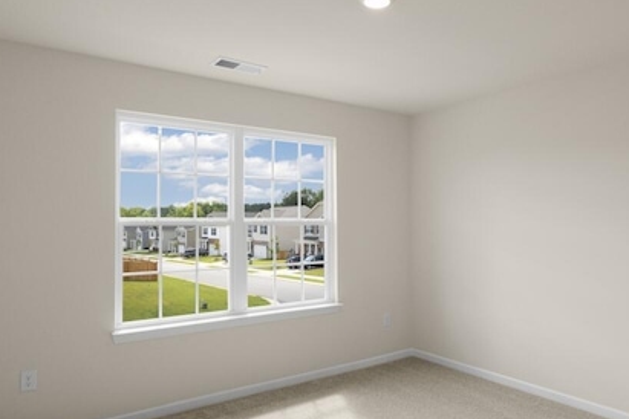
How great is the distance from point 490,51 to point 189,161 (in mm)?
2306

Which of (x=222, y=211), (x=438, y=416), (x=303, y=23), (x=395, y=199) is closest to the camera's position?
(x=303, y=23)

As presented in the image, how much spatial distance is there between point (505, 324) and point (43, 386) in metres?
3.39

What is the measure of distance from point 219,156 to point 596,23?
9.03 ft

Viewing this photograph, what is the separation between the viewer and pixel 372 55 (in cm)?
333

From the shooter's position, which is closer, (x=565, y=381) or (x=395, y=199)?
(x=565, y=381)

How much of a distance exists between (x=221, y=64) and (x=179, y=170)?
85cm

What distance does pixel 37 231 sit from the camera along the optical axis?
3221 mm

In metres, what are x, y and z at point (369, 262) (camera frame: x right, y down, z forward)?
(0.54, 0.51, 4.72)

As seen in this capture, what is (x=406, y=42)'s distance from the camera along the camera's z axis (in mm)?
3081

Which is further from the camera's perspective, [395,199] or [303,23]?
[395,199]

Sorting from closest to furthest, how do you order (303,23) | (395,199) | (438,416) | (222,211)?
(303,23) < (438,416) < (222,211) < (395,199)

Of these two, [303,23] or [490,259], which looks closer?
[303,23]

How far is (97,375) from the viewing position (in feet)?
11.0

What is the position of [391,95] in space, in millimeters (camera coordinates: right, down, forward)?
(667, -967, 4291)

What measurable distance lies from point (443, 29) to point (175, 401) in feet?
10.1

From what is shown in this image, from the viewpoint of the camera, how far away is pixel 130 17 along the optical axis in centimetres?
284

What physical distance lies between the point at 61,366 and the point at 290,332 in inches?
66.1

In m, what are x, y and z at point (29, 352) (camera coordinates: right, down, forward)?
(-1.73, 0.88, 3.14)

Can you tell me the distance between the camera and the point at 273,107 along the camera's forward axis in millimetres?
4211

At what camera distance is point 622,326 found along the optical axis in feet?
10.6

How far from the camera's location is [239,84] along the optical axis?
159 inches

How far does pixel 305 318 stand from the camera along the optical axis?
4.27 m
